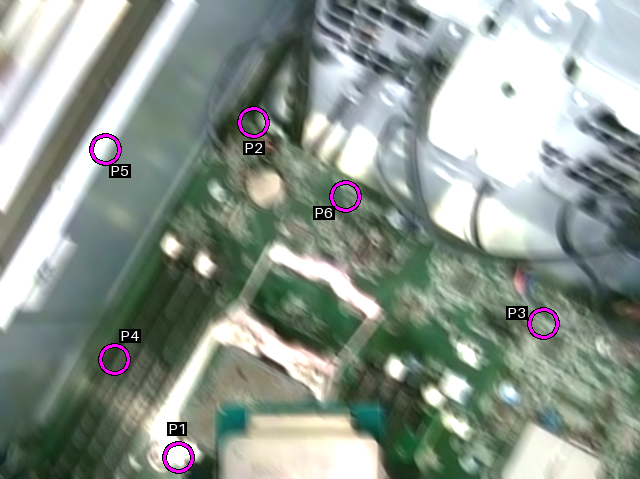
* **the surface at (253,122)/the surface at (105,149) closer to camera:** the surface at (105,149)
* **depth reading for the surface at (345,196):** 0.332 m
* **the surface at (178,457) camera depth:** 0.305 m
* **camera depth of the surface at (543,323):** 0.333 m
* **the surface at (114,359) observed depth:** 0.310 m
